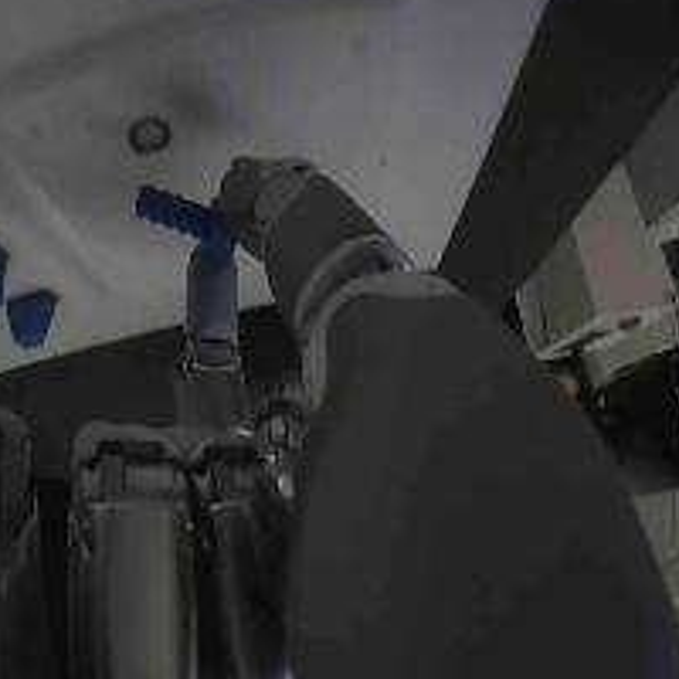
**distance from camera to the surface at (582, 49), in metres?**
0.134 m

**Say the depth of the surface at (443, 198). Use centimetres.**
19.8 cm

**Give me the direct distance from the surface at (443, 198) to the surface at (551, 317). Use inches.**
53.9 in

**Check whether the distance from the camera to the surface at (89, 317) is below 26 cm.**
yes

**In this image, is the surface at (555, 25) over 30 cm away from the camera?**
no

